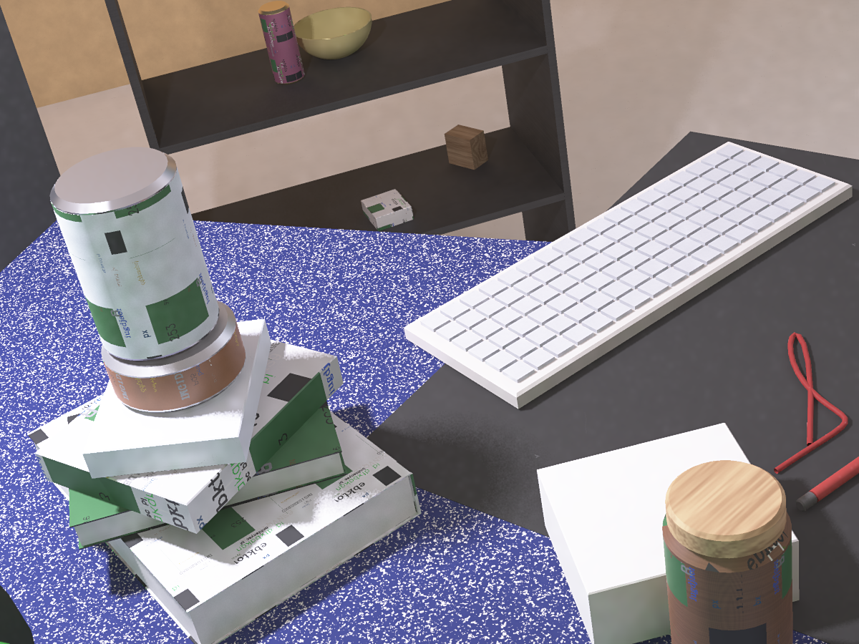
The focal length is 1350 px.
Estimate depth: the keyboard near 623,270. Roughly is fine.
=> Its depth is about 102 cm.
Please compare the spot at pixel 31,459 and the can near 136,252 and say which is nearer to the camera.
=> Going with the can near 136,252.
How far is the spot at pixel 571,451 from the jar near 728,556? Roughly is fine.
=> It's about 26 cm.
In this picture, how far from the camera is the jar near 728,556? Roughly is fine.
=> About 63 cm from the camera.
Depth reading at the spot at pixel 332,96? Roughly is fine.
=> Estimated at 225 cm.
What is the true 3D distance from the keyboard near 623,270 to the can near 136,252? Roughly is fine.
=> Best guess: 41 cm.
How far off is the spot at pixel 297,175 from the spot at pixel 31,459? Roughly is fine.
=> Approximately 240 cm.
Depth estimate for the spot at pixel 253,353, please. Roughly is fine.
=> The spot at pixel 253,353 sits about 86 cm away.
